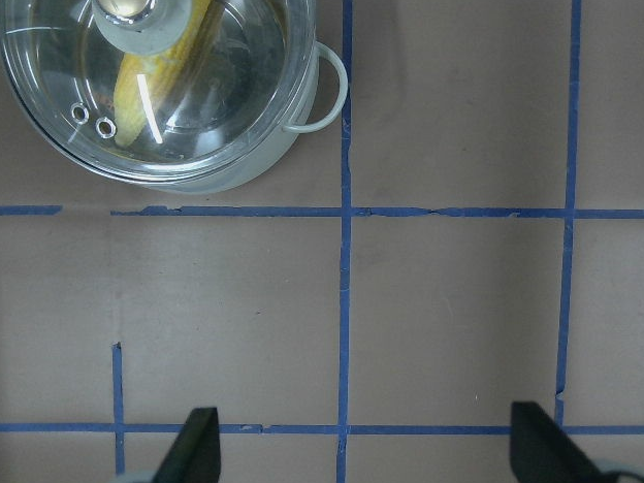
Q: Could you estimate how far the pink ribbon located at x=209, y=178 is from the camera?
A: I don't see any pink ribbon in this image.
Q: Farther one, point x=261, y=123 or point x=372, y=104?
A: Looks like point x=372, y=104.
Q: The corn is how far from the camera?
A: Roughly 41 centimeters.
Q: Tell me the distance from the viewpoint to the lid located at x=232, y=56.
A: I'd say 46 centimeters.
